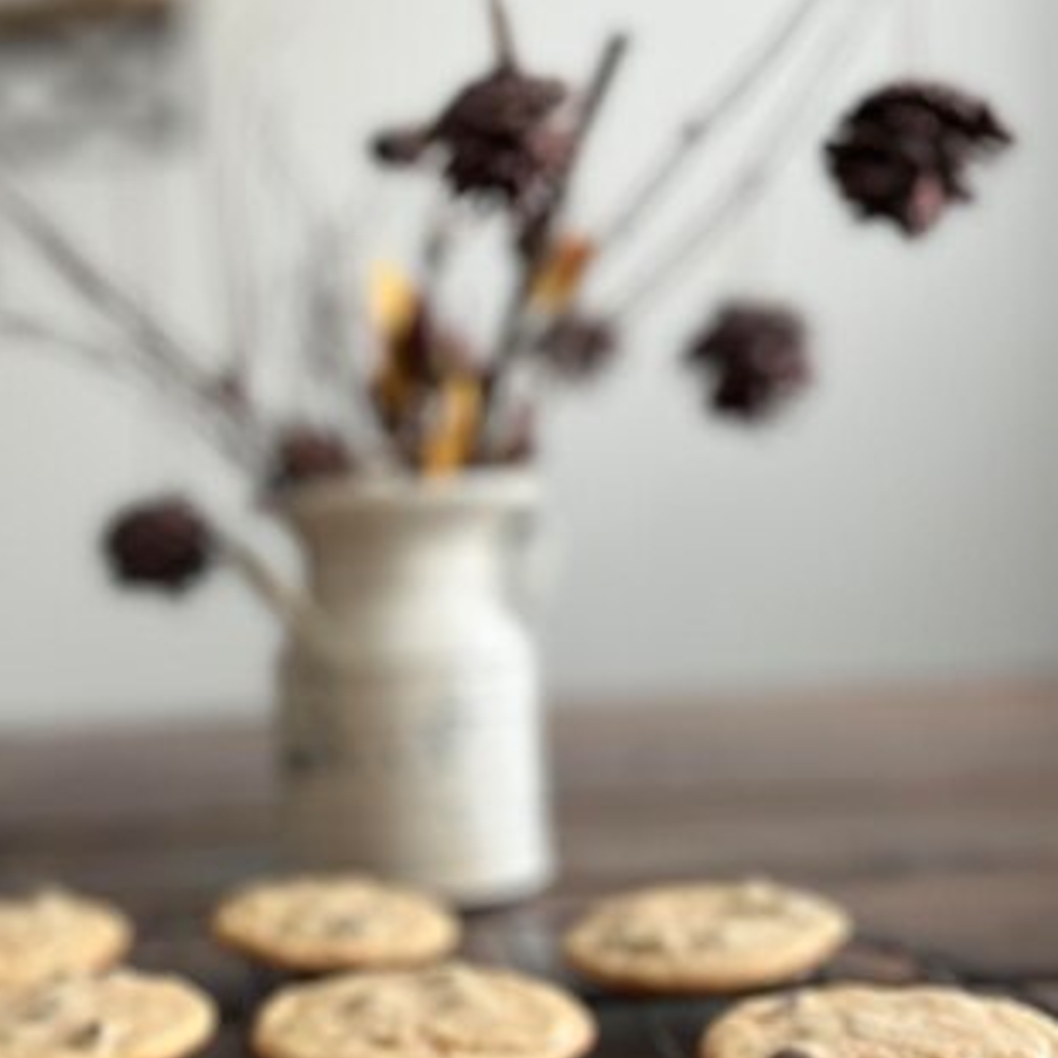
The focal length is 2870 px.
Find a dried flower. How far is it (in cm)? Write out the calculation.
Position in the image: (493, 141)
Edges: (373, 145), (568, 138)
Size in the image = √((568 - 373)² + (145 - 138)²) = 195 px
Actual size ≈ 8.1 cm
Depth = focal length · actual size / size in the image = 2870 · 8.1 / 195 = 119.2 cm
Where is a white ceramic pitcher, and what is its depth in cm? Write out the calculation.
Position in the image: (414, 687)
Edges: (401, 482), (428, 885)
Size in the image = √((428 - 401)² + (885 - 482)²) = 404 px
Actual size ≈ 20.5 cm
Depth = focal length · actual size / size in the image = 2870 · 20.5 / 404 = 145.6 cm
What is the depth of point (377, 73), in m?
3.093
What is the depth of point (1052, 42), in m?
3.065
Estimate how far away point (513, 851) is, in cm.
147.4
